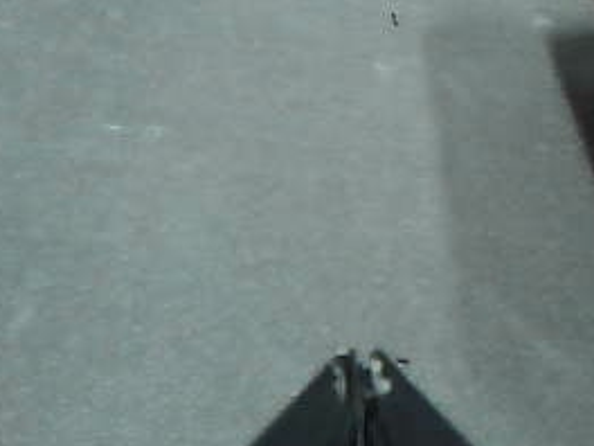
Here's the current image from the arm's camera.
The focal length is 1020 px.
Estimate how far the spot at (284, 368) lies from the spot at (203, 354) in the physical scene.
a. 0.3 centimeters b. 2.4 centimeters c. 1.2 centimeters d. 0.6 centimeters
b
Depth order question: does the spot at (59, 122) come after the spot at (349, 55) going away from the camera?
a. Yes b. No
b
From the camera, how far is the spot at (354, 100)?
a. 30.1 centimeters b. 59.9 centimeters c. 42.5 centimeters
c
